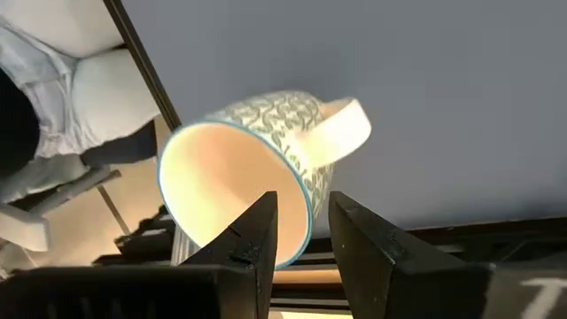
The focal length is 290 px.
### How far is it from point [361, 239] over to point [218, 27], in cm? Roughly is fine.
20 cm

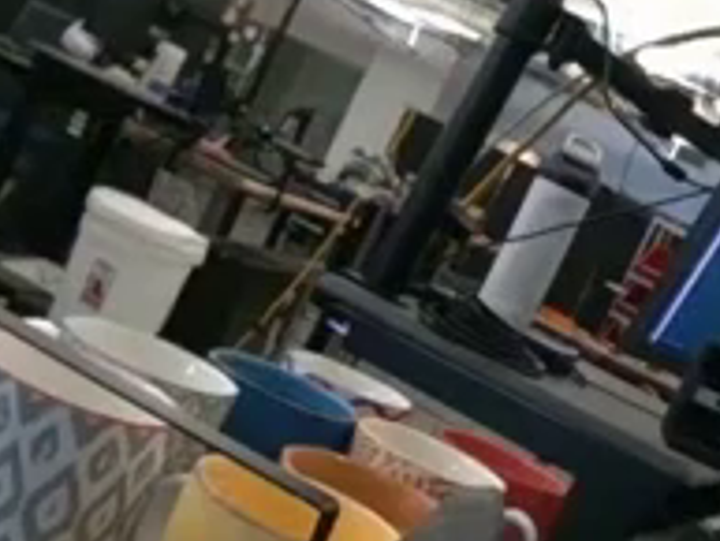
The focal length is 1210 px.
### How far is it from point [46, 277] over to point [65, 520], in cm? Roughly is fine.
397 cm

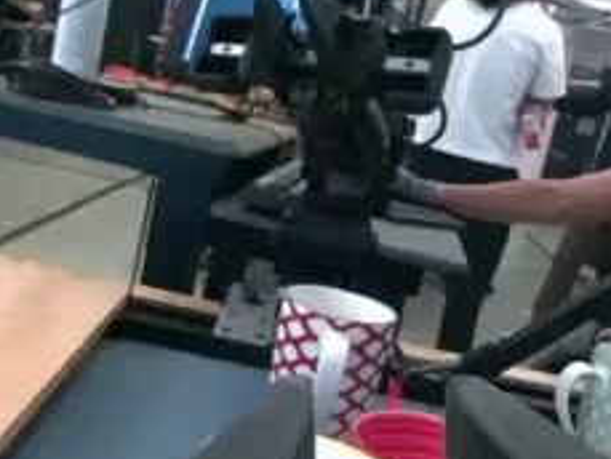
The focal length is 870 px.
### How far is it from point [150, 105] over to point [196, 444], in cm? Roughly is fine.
75 cm

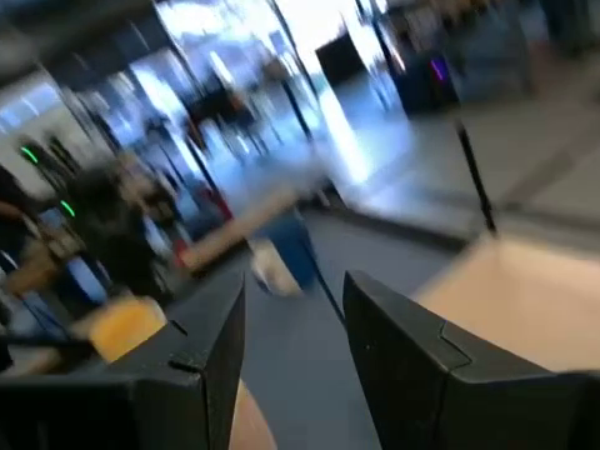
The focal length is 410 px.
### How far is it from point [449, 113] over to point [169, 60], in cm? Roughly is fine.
216 cm

